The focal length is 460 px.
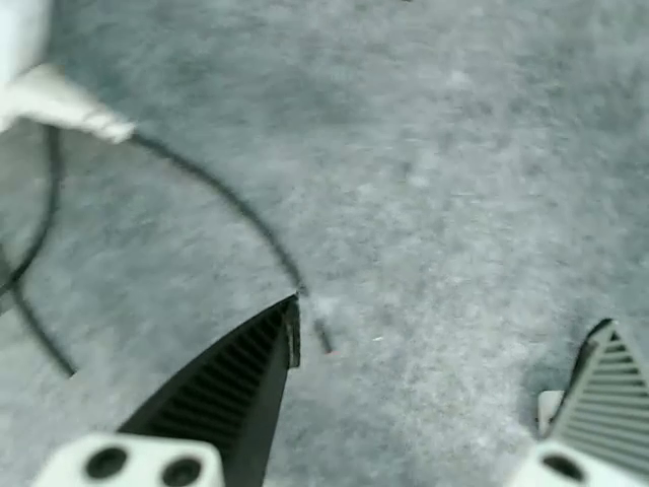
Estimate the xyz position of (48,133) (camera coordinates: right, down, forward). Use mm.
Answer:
(-118, -48, 197)

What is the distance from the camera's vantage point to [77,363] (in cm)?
22.2

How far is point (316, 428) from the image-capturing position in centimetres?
21.5

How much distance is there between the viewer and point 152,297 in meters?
0.210

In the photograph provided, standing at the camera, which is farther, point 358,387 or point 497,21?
point 358,387

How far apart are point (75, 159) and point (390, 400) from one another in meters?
0.174

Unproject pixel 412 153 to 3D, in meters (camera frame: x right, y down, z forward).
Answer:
(0.035, -0.036, 0.183)

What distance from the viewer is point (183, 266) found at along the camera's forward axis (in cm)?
20.4

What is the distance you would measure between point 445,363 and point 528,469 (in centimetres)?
13.4

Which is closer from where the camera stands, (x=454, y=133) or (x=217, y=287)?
(x=454, y=133)

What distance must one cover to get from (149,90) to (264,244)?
7.8 centimetres

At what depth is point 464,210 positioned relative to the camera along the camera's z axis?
18.6 cm

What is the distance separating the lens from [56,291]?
21.4 cm

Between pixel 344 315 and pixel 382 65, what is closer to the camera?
pixel 382 65

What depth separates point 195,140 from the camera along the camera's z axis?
7.51 inches

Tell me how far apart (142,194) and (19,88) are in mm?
58

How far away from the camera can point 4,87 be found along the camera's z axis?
15.4 cm

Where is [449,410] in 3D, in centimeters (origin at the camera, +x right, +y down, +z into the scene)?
(5.6, 7.4, 20.6)

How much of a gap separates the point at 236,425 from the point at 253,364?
0.018 meters

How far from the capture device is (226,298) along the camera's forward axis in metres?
0.206

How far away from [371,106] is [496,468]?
17.1 cm
